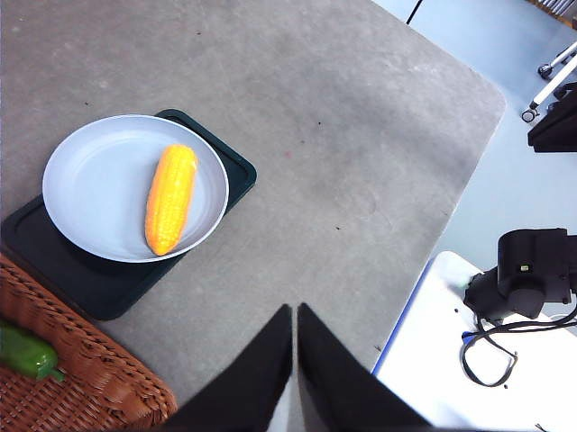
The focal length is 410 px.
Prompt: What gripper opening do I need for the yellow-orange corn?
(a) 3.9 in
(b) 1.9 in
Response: (b) 1.9 in

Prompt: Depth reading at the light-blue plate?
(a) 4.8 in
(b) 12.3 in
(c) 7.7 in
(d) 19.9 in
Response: (d) 19.9 in

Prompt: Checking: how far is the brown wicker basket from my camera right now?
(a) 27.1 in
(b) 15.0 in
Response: (b) 15.0 in

